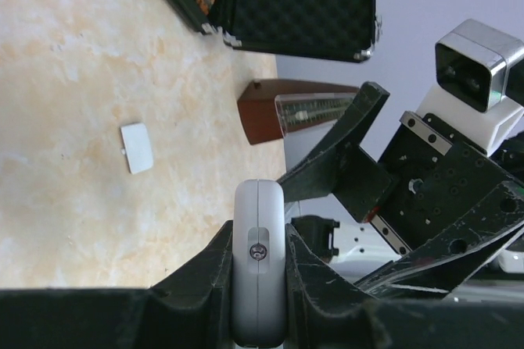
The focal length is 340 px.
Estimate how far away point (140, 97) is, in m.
0.36
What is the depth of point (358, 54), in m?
0.46
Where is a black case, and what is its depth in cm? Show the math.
Pixel: (327, 29)
Opposite edges: (196, 31), (378, 31)
Span in the image = 378 - 196 = 182 px
Real span ≈ 24.9 cm
Distance from the camera = focal length × real span / span in the image = 340 × 24.9 / 182 = 46.5 cm
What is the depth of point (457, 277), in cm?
20.5
